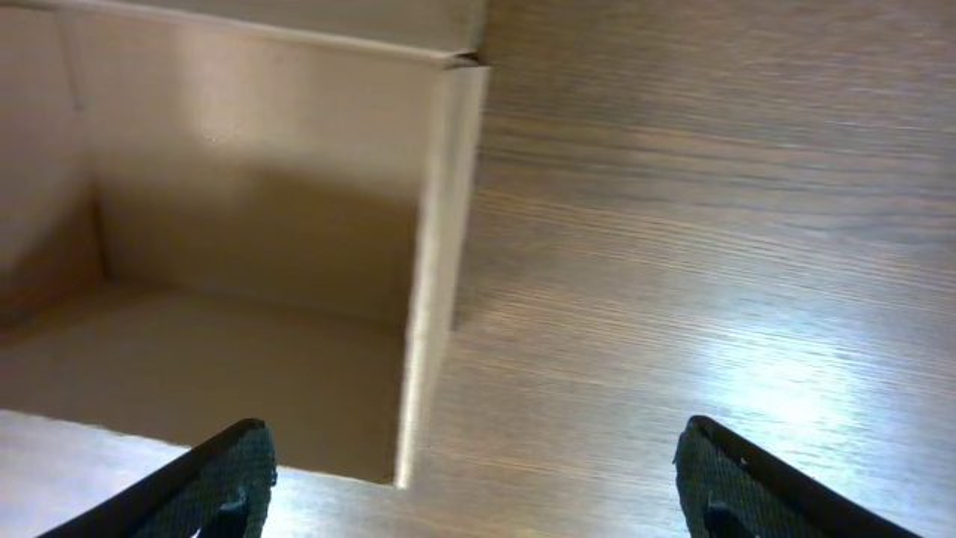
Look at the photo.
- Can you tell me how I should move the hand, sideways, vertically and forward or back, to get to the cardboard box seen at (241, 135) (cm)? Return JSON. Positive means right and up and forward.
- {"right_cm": -11.2, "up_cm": 2.9, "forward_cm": 16.1}
